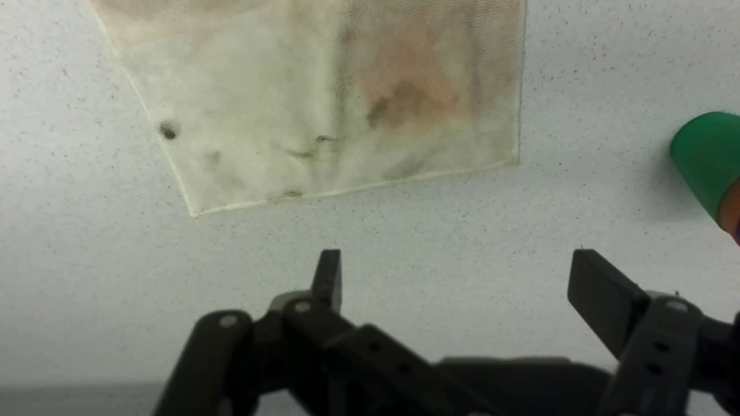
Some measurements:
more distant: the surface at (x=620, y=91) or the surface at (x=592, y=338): The surface at (x=592, y=338).
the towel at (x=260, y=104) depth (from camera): 32.7 centimeters.
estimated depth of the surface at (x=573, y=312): 48.9 centimeters.
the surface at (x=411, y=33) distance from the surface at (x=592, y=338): 43.5 centimeters.
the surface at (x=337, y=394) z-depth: 9.8 centimeters.
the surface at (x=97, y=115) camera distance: 33.5 centimeters.
